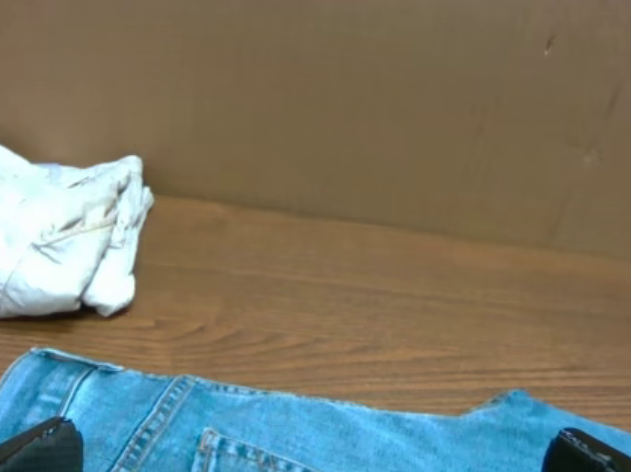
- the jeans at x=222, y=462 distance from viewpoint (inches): 10.7
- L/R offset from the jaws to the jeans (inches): left: 2.1
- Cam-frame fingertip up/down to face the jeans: down
